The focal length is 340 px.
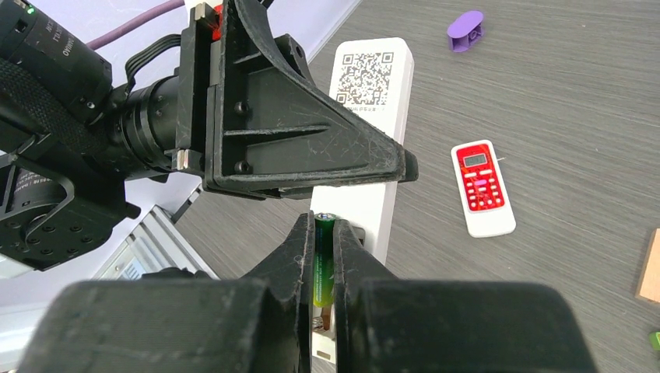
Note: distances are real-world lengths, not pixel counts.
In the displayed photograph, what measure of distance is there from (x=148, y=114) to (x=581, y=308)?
0.429 meters

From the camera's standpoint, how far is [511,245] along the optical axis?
15.68 inches

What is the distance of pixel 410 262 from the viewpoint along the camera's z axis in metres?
0.437

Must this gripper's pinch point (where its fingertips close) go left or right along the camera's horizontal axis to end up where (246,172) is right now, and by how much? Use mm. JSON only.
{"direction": "left", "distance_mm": 37}

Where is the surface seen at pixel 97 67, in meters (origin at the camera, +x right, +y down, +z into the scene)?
(-0.131, -0.067, 0.186)

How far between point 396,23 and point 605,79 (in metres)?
0.367

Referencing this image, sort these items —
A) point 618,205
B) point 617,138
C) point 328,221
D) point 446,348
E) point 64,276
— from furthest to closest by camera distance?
point 64,276
point 617,138
point 618,205
point 328,221
point 446,348

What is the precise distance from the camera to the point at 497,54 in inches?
20.96

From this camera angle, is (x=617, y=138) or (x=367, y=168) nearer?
(x=367, y=168)

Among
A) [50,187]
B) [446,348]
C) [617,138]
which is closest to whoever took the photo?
[446,348]

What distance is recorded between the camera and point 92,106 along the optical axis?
0.607ft

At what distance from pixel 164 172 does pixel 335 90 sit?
0.127m

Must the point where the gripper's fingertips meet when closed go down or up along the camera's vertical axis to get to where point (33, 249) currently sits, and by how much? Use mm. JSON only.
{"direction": "down", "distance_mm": 24}

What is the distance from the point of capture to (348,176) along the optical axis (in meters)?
0.143

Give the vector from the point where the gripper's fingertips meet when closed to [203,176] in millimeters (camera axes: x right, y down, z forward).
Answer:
(-58, -22, 11)

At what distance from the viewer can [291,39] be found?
0.204 metres

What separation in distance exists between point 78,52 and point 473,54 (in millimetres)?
544

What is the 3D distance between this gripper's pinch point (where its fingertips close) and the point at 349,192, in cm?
1.9

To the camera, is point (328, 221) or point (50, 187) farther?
point (50, 187)

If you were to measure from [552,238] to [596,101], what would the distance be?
0.668 ft

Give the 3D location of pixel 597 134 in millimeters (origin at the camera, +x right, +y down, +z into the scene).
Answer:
(333, -66, 418)

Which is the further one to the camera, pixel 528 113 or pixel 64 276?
pixel 64 276

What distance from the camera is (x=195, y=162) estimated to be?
6.00 inches

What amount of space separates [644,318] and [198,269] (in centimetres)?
57.9

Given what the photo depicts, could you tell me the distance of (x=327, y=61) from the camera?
68.7cm

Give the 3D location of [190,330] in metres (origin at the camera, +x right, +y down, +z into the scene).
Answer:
(-0.013, 0.013, 0.031)

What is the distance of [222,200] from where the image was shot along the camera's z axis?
2.039ft
